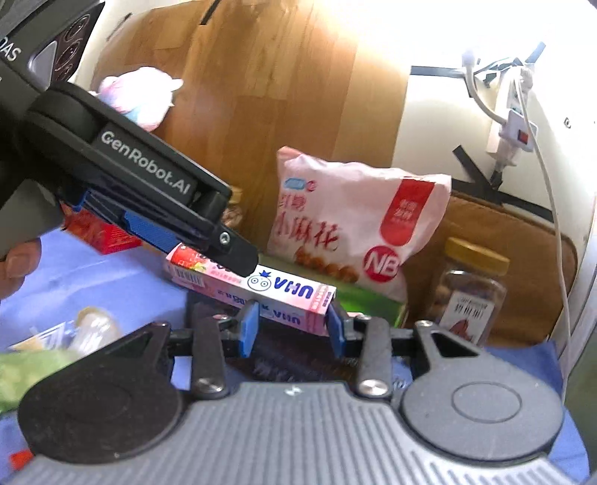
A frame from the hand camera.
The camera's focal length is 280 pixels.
- Locate a pink snack bag with one point.
- (355, 224)
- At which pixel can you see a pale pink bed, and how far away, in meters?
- I can't find the pale pink bed in this picture.
